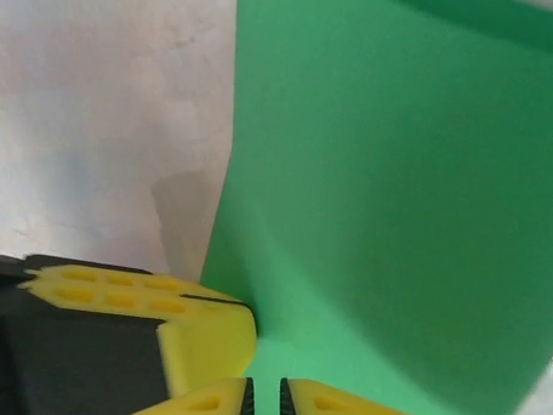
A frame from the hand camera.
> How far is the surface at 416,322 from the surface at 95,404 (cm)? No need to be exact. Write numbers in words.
eight centimetres
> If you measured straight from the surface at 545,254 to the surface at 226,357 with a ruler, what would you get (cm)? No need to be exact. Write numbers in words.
eight centimetres
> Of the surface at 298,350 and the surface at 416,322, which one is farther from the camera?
the surface at 298,350
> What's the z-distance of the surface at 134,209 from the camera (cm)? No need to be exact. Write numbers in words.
seventeen centimetres
